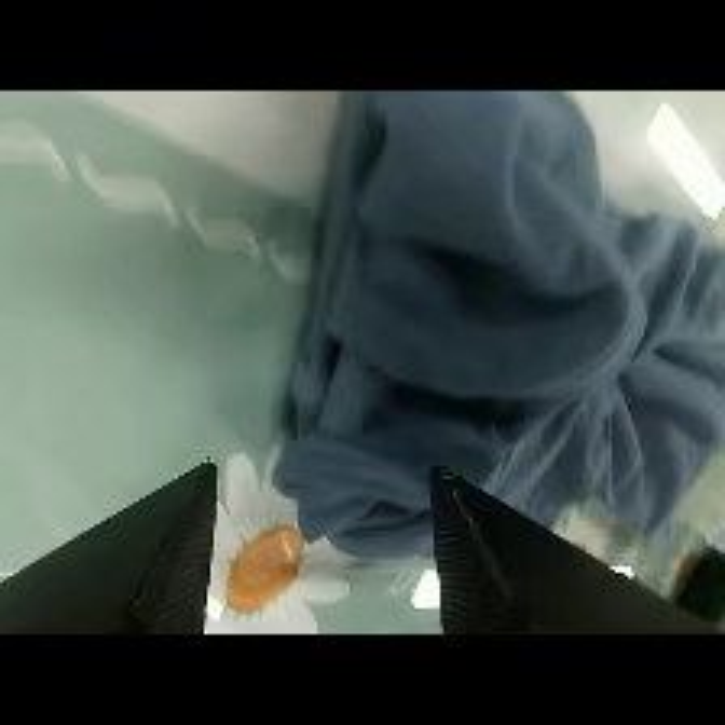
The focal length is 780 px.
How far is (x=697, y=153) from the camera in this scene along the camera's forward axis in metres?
0.435

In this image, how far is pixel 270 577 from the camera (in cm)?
29.7

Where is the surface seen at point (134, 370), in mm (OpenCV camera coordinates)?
(-58, -1, 223)

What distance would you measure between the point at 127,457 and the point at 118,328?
42 mm

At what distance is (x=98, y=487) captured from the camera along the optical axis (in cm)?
22.8

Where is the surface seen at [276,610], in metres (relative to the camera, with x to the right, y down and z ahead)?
(-0.024, 0.093, 0.306)

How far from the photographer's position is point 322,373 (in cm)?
27.8

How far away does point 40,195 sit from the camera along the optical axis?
7.41 inches

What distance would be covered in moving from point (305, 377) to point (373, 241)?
0.054 m

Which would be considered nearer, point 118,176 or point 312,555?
point 118,176

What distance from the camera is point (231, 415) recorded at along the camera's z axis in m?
0.256

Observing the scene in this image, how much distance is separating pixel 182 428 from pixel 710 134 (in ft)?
1.167

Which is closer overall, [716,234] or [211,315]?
[211,315]

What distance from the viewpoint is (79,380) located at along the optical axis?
21.1 centimetres

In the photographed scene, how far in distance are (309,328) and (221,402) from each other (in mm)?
41

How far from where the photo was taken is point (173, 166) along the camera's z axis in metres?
0.211

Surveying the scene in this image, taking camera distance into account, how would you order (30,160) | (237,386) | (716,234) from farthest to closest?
1. (716,234)
2. (237,386)
3. (30,160)

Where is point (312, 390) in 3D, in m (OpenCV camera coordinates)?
(-0.009, 0.005, 0.277)

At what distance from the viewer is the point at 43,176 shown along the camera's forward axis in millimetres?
187

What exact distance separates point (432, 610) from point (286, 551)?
0.131m

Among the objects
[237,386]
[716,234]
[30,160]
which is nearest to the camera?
[30,160]

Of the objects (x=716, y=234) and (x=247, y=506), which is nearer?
(x=247, y=506)

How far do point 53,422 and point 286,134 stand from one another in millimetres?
108
